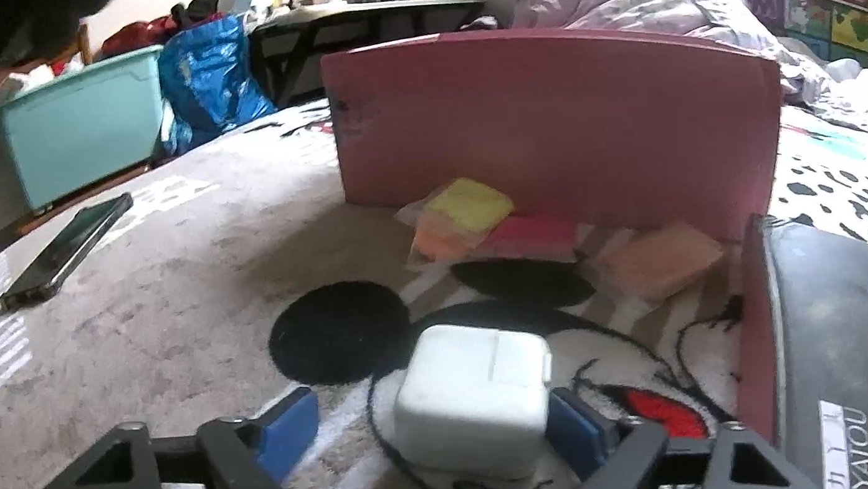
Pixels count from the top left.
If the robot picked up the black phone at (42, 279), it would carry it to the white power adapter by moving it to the right in the frame.
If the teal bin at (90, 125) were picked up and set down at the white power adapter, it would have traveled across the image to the right.
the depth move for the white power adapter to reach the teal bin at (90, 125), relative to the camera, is farther
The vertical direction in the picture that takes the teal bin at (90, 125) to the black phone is down.
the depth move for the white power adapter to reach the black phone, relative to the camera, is farther
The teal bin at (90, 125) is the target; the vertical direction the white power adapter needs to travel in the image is up.
